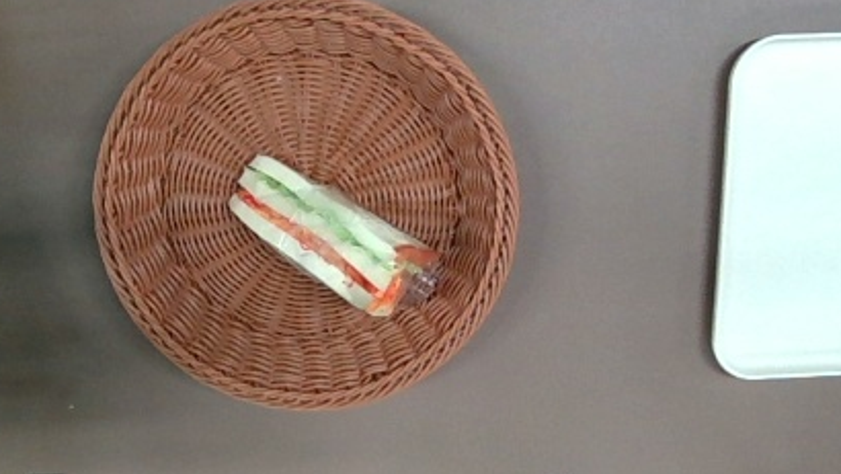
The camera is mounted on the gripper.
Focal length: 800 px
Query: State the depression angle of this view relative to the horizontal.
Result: around 75°
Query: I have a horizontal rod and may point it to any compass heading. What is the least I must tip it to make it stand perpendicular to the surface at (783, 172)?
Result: around 90°
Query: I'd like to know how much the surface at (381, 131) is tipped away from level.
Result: around 2°
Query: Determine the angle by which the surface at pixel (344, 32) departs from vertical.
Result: around 29°
